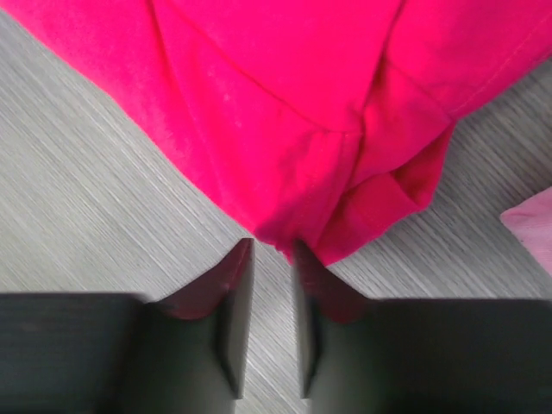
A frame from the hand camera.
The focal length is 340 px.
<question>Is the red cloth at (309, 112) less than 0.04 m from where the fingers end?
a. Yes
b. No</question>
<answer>b</answer>
